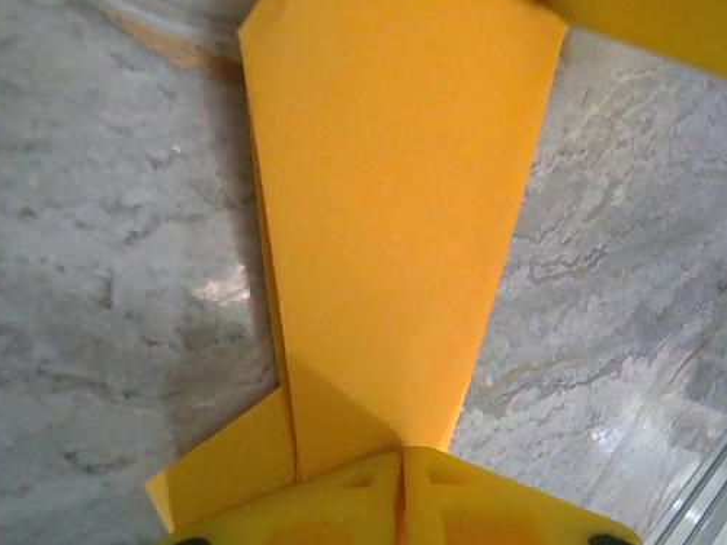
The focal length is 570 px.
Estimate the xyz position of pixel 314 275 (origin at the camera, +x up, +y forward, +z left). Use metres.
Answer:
(0.000, 0.069, 0.006)

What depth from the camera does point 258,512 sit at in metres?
0.071

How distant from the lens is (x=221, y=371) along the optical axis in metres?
0.067

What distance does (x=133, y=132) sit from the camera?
54 millimetres

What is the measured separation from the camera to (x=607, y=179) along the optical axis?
114 mm

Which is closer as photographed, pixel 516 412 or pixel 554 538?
pixel 554 538

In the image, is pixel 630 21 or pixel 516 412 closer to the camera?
pixel 630 21

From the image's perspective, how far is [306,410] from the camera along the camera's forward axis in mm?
74

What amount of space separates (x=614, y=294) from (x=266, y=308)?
0.302 ft

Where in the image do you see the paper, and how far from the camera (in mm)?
(393, 210), 74 mm

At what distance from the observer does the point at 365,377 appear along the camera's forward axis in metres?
0.078

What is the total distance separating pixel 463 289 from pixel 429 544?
3.7cm

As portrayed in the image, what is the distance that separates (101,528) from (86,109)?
0.145ft

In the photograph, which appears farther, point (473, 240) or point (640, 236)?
point (640, 236)

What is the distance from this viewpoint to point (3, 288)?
5.1 cm

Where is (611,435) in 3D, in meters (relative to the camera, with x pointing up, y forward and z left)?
(-0.044, 0.151, -0.067)

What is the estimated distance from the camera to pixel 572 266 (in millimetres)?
113
